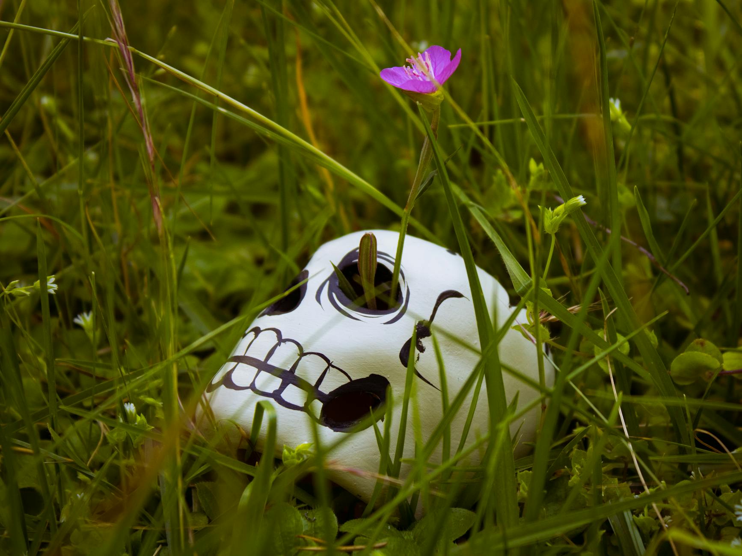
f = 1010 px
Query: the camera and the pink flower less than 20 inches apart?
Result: yes
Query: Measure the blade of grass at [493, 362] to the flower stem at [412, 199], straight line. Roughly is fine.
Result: approximately 2 inches
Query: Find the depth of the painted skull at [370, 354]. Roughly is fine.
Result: approximately 11 inches
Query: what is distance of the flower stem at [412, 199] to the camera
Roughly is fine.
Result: approximately 11 inches
